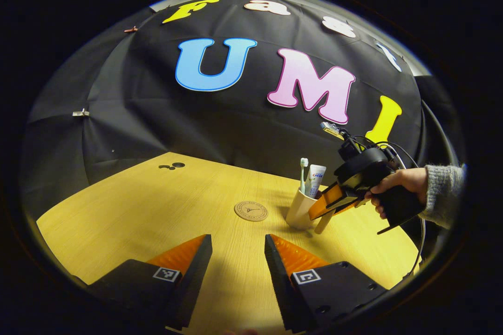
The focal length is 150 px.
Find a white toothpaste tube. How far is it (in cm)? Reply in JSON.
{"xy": [317, 170], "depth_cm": 32.5}
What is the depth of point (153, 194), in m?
0.354
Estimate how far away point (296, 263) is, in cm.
9.0
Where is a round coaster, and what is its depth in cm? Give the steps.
Position in the image: (251, 211)
Edges: (234, 208), (268, 213)
Size in pixels = sqrt((268 - 234)^2 + (213 - 208)^2) = 34 px
Physical size: about 9.3 cm
Depth = focal length * physical size / size in pixels = 150 * 9.3 / 34 = 41.0 cm
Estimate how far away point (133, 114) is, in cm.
53.8
